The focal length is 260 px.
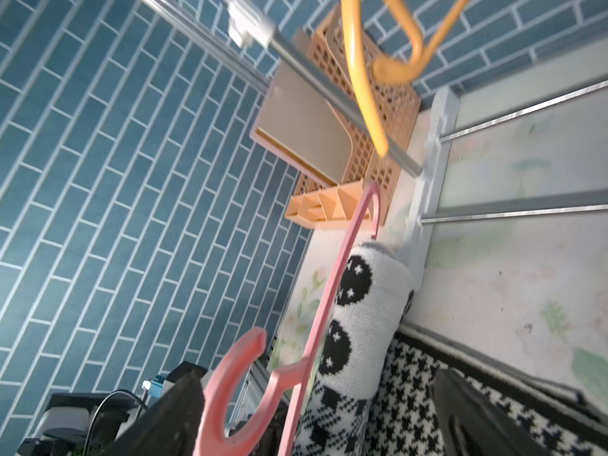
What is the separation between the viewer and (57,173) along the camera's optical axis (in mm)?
565

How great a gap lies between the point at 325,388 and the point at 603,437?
253 mm

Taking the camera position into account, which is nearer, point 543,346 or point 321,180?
point 543,346

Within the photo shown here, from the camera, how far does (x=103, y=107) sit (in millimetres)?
599

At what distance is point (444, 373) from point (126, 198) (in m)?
0.724

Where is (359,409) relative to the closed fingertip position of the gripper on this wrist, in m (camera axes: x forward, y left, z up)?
(0.203, -0.062, -0.148)

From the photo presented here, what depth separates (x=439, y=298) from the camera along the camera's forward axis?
1.298 ft

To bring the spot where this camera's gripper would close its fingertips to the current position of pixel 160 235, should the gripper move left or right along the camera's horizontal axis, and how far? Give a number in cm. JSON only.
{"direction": "left", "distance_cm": 36.8}

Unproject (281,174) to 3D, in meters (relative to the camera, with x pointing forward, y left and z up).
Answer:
(0.822, 0.070, 0.156)

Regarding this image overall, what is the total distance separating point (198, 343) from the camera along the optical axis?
2.343 feet

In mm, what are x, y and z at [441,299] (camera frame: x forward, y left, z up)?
(391, -216, -105)

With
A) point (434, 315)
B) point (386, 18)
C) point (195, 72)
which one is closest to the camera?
point (434, 315)

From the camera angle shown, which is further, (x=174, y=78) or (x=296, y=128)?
(x=174, y=78)

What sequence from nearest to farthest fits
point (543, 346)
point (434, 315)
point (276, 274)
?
1. point (543, 346)
2. point (434, 315)
3. point (276, 274)

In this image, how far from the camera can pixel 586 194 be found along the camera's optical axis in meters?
0.298

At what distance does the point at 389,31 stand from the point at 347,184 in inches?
10.80

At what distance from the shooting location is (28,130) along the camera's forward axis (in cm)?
54.1

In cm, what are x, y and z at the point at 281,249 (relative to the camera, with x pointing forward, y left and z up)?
(83.2, 7.0, -6.8)

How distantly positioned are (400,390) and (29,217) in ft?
2.527

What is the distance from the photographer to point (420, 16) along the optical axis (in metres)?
0.450

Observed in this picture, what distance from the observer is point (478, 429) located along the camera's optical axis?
0.067 metres

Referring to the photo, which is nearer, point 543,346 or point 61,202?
point 543,346

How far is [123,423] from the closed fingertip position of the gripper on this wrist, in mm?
282

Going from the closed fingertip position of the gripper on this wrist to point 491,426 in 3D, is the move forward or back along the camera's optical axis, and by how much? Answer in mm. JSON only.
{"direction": "back", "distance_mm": 32}

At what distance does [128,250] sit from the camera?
2.071ft

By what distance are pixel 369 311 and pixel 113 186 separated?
0.633 m

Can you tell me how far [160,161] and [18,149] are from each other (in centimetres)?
24.5
